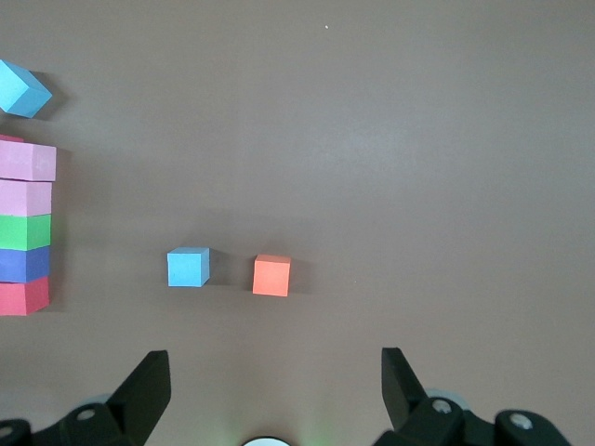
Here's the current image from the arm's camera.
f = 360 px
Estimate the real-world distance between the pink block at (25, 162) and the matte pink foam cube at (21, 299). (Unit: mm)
roughly 243 mm
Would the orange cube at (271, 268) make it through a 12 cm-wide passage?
yes
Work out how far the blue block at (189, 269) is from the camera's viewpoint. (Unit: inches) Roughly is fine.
roughly 25 in
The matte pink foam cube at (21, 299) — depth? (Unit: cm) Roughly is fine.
roughly 63 cm
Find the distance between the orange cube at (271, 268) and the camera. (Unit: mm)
roughly 630 mm
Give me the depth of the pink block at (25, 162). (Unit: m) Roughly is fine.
roughly 0.62 m
